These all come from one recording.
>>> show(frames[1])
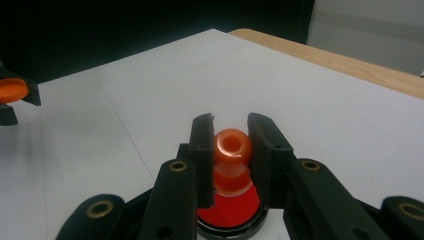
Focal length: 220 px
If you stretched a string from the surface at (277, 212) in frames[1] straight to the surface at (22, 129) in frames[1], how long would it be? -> 337 millimeters
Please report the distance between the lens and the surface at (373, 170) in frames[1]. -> 187 millimeters
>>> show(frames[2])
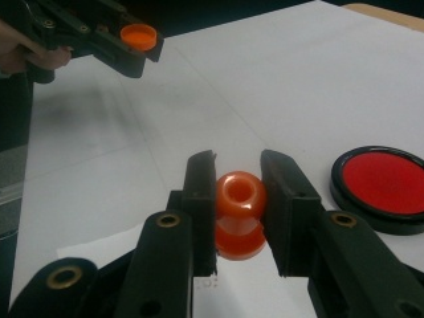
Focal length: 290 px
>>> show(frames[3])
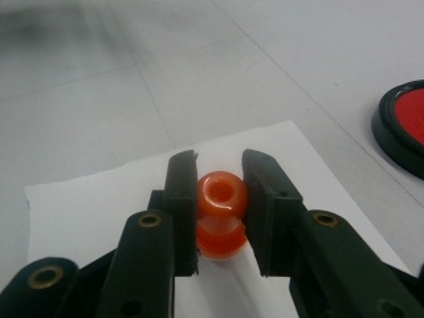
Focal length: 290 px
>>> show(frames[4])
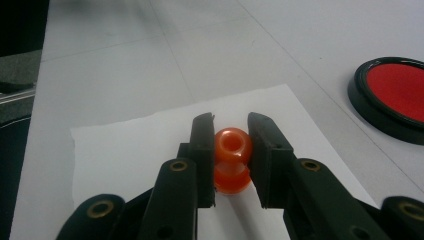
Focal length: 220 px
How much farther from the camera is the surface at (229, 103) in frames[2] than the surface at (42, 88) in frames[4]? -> 136 millimeters
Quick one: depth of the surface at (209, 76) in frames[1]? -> 350 millimeters
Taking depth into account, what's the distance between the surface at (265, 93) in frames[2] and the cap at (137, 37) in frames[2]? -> 146 millimeters
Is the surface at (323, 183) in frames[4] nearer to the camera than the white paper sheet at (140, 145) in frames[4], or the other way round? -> the surface at (323, 183) in frames[4]
